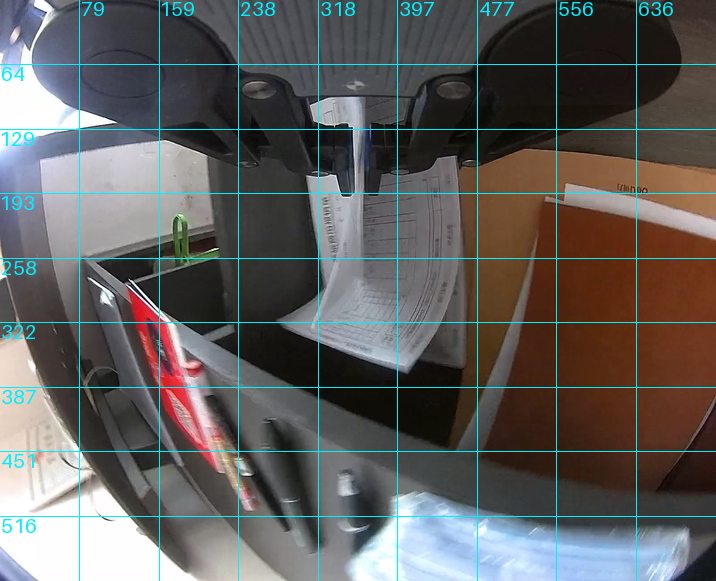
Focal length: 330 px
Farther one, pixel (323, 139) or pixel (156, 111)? Probably pixel (323, 139).
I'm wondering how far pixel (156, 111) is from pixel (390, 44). I'd say 5.3 centimetres.
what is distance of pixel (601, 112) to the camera Maybe 5.7 centimetres.
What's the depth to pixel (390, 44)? Somewhere near 4.9 centimetres.
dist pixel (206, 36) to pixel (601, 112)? About 8.7 centimetres apart.
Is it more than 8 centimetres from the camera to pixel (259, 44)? Nope.
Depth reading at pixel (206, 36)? About 4.5 centimetres from the camera.
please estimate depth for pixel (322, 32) That's 4.6 centimetres.
